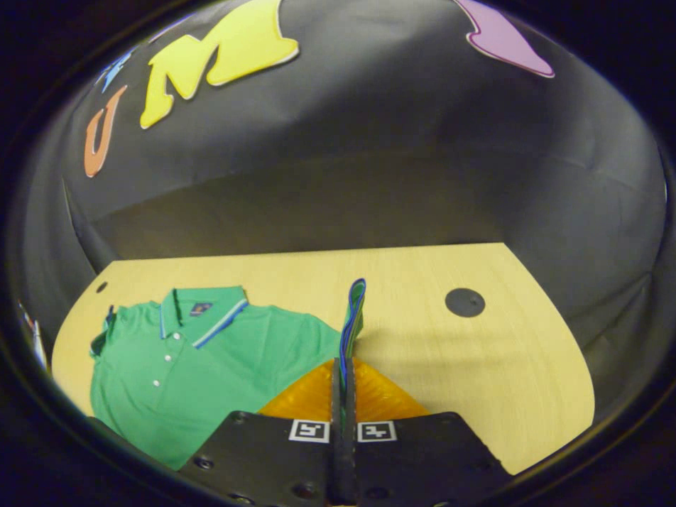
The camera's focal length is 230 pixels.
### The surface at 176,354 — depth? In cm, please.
21cm

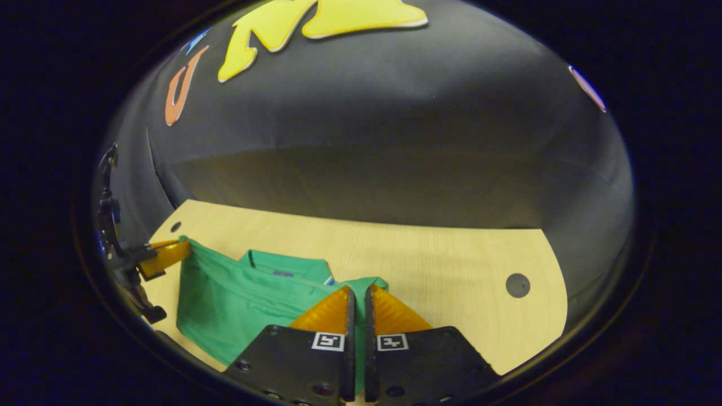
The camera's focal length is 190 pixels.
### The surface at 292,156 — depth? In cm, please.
24cm

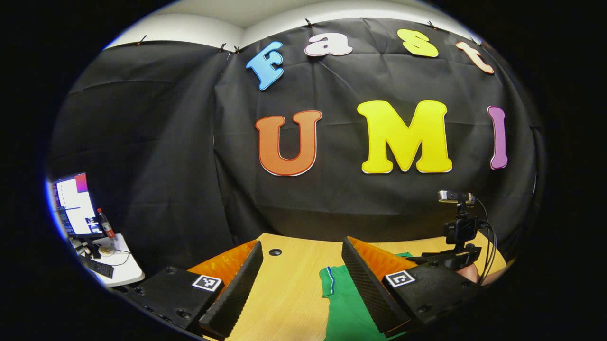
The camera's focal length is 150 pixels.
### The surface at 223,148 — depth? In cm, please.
61cm

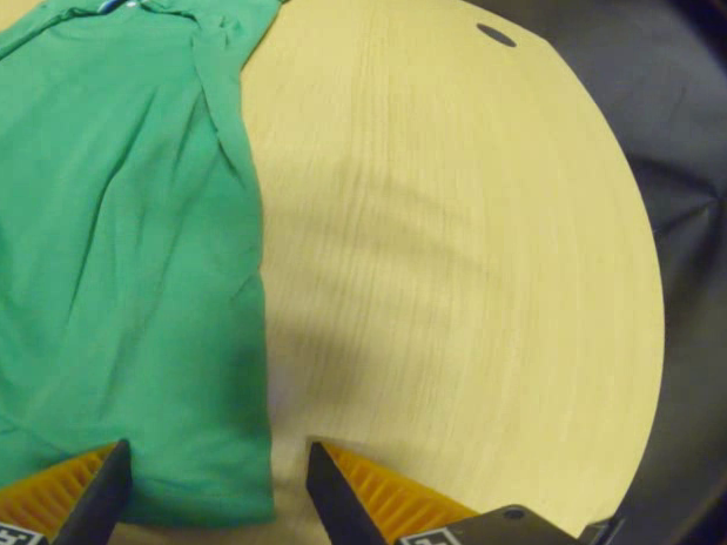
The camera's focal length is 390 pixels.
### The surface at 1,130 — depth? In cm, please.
13cm

